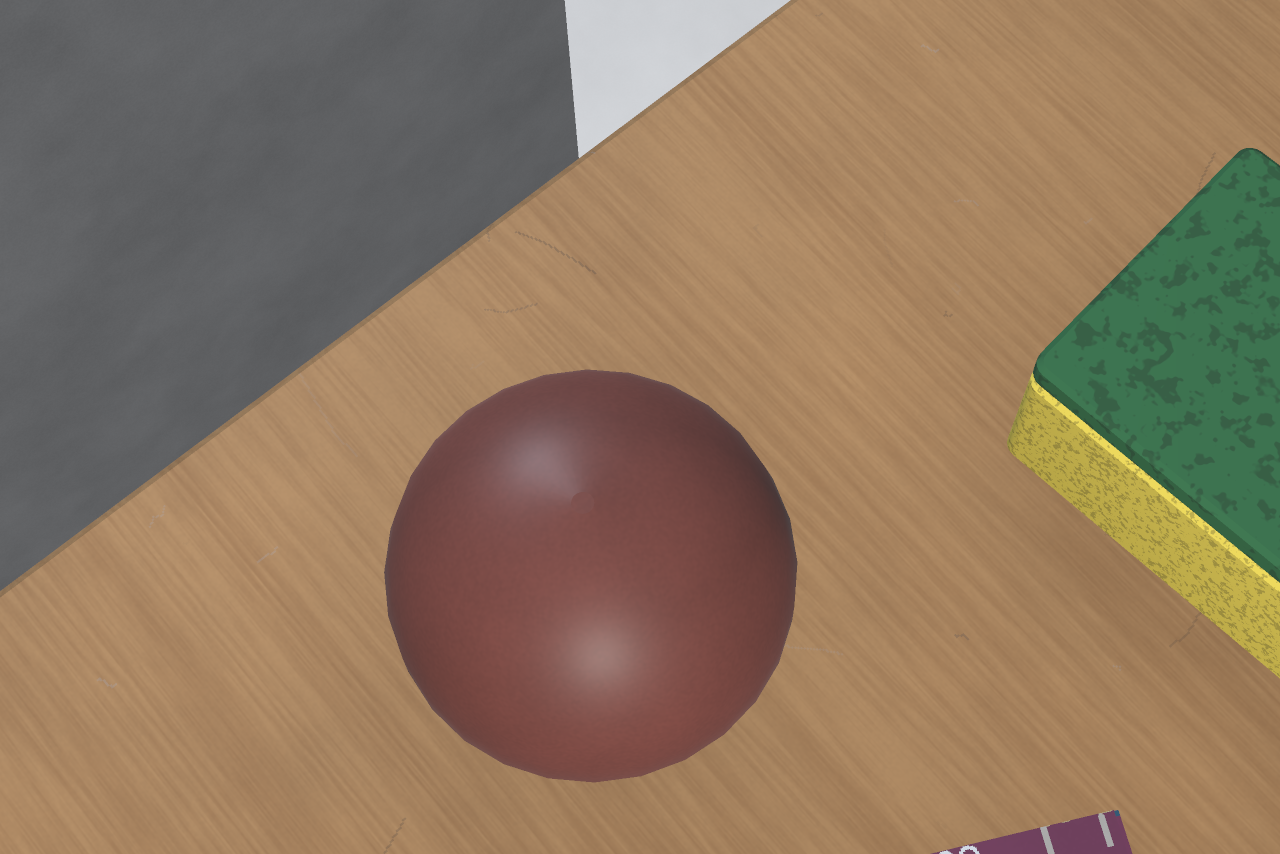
Q1. Work out how far the ball seen at (591, 576) is from the camera's viewpoint.
A. 465 mm B. 316 mm C. 686 mm
A1. B

Q2. Which is at less depth: the spot at (537, 424) or the spot at (305, 514)?
A. the spot at (305, 514) B. the spot at (537, 424)
A2. B

Q3. Find the depth of the spot at (558, 465).
A. 171 mm B. 321 mm
A3. B

Q4. How far off is the spot at (832, 754) from whoever took this picture?
A. 371 mm B. 595 mm
A4. A

Q5. Tell me the distance from the viewpoint to the spot at (99, 538).
A. 1365 mm B. 2558 mm C. 389 mm D. 728 mm
A5. C

Q6. Could you tell me how far apart the spot at (537, 424) and the ball seen at (591, 576) really are?
A. 15 mm B. 27 mm
A6. B

Q7. Estimate depth: the spot at (1058, 455).
A. 375 mm B. 593 mm C. 237 mm
A7. A

